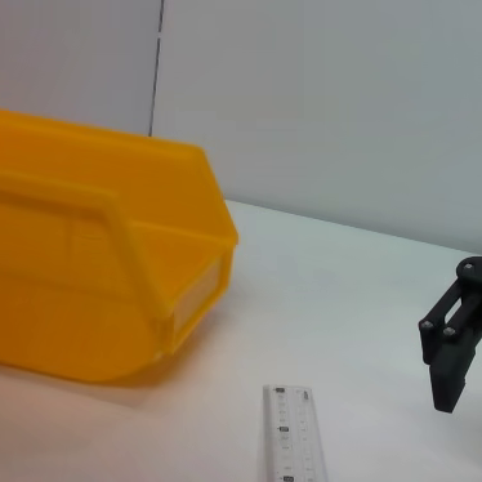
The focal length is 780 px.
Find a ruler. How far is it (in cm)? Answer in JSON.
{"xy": [293, 436], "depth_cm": 43.0}
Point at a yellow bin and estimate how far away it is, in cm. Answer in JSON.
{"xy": [70, 249], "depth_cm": 42.7}
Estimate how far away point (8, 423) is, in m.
0.408
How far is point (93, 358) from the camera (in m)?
0.445
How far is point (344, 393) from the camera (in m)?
0.489
